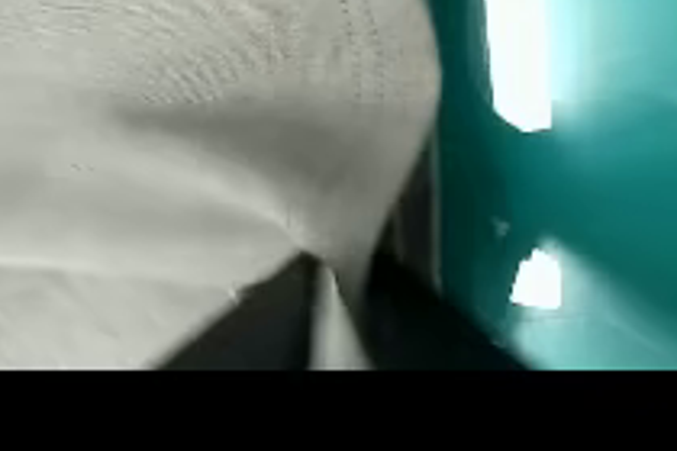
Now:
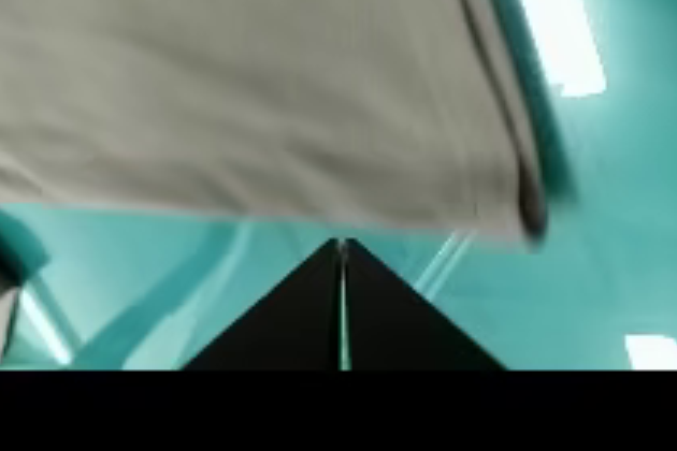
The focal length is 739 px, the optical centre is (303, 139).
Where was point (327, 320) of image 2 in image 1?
on the gripper
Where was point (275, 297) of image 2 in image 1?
on the gripper
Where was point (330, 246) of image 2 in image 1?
on the gripper
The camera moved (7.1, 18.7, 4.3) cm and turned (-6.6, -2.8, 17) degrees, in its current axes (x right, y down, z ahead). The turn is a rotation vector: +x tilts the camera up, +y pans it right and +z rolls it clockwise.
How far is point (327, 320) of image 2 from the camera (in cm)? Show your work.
In image 1: it moves with the camera, so can't triangulate
Depth ≈ 13.4 cm
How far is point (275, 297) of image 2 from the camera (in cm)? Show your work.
In image 1: it moves with the camera, so can't triangulate
Depth ≈ 13.3 cm
